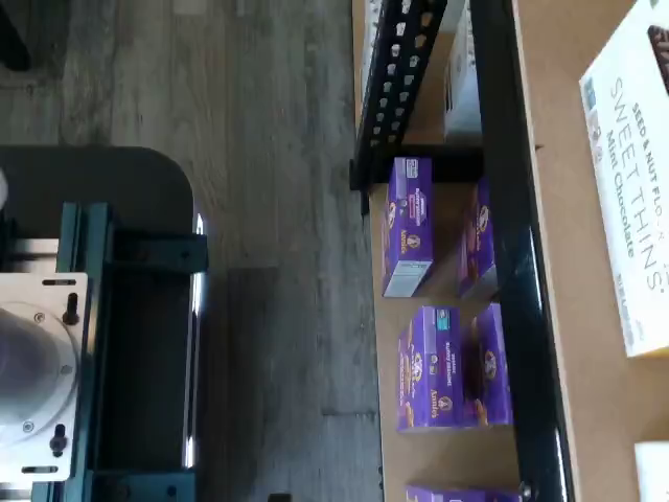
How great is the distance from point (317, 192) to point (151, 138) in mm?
306

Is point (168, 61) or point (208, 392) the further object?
point (168, 61)

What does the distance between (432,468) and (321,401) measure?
0.198 m

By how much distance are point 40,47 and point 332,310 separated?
2.340ft

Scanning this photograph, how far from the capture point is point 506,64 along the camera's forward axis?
1.158 feet

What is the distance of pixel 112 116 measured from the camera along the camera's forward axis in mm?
1111

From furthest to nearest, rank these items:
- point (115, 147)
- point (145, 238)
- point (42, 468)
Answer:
point (115, 147), point (145, 238), point (42, 468)

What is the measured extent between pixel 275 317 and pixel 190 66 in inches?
19.52

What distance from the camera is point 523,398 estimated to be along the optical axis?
32.4 cm

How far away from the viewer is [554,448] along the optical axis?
290mm

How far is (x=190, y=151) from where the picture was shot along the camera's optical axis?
1.104m

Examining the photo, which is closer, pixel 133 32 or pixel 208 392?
pixel 208 392

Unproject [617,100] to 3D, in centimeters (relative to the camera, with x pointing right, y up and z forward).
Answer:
(12.3, 7.3, 28.6)

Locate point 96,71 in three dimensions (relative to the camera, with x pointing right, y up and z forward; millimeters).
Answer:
(-442, 341, 1137)

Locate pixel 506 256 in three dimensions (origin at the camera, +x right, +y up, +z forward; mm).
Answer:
(90, 3, 347)

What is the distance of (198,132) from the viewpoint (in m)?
1.116

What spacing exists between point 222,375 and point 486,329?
428mm

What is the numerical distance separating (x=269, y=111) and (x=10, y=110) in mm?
443

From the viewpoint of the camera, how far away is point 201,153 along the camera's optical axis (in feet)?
3.623

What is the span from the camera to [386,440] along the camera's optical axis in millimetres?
908

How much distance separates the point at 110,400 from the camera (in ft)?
2.092

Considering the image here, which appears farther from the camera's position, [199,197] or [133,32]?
[133,32]

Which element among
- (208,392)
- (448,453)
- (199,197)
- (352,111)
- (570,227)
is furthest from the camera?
(352,111)
